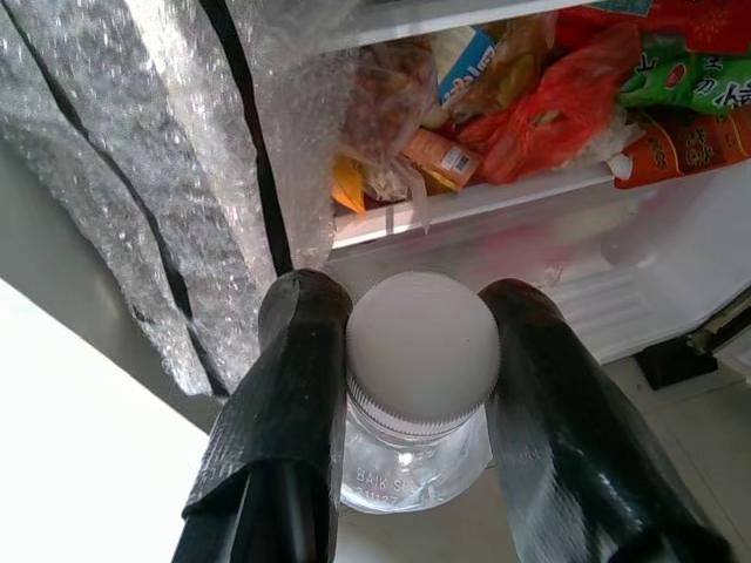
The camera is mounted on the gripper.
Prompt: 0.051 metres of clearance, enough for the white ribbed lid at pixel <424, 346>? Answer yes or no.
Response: Yes.

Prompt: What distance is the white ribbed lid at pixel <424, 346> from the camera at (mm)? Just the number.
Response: 82

